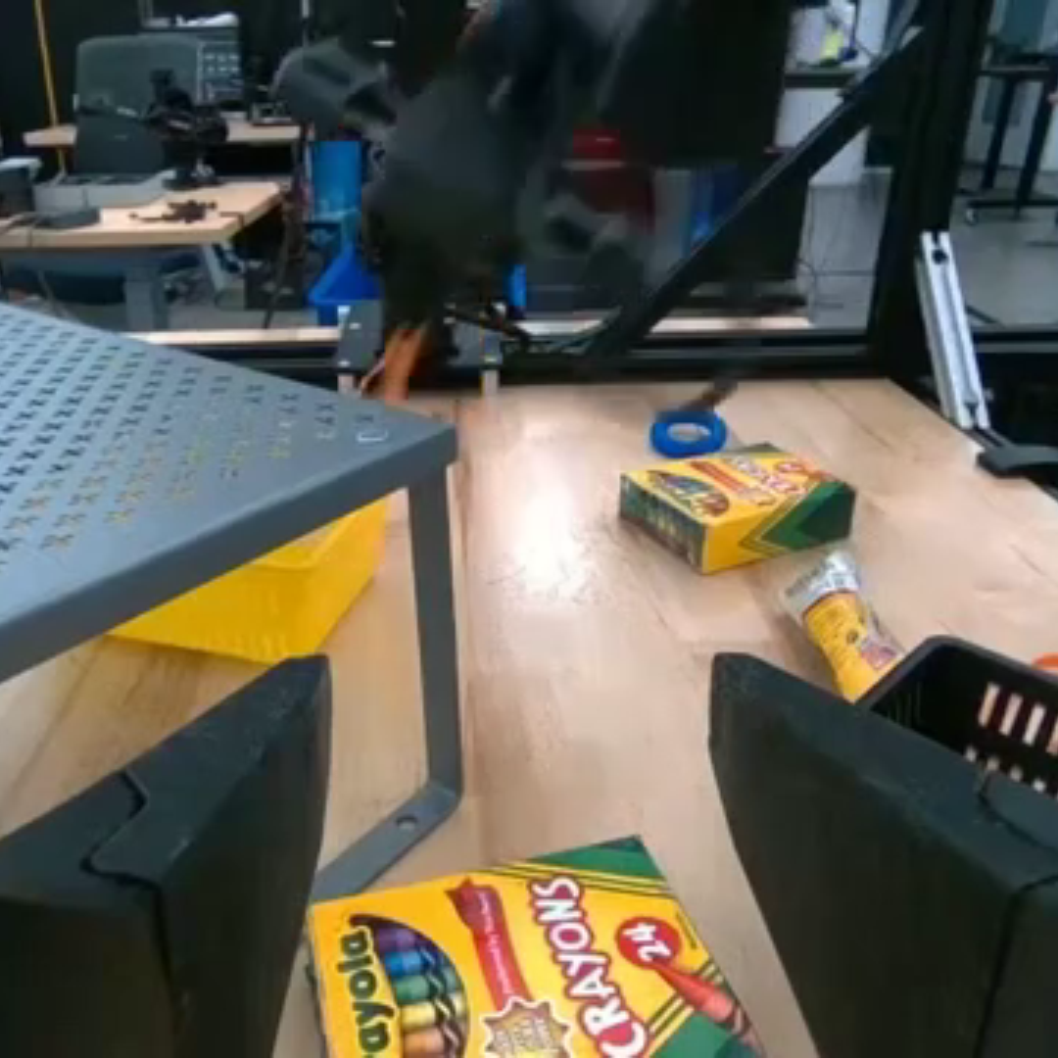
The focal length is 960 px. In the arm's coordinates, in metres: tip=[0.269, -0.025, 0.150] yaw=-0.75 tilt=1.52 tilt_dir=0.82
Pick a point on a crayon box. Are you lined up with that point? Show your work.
Crayon box: at (518, 956)
Spot straight below the gripper: below the image
Gap right in the image ≈ 0.005 m
Gap up in the image ≈ 0.089 m
Image right, in the arm's axes = (cos(yaw), sin(yaw)) = (cos(-0.75), sin(-0.75)) = (0.732, -0.682)
Image up, in the arm's axes = (-sin(yaw), cos(yaw)) = (0.682, 0.732)
Move = gap right · image right + gap up · image up = 0.005 · (0.732, -0.682) + 0.089 · (0.682, 0.732) = (0.064, 0.062) m
New position = tip + move = (0.269, -0.025) + (0.064, 0.062) = (0.333, 0.037) m
Distance to move = √(0.064² + 0.062²) = 0.089 m
Lined up (within 0.02 m)? 0.089 ≥ 0.02, so no
